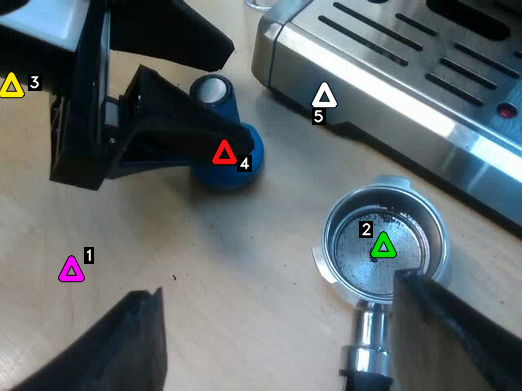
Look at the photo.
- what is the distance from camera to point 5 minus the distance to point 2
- 2.4 in.
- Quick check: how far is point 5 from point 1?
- 7.5 in.
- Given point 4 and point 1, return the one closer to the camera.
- Point 4.
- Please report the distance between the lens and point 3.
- 15.1 in.
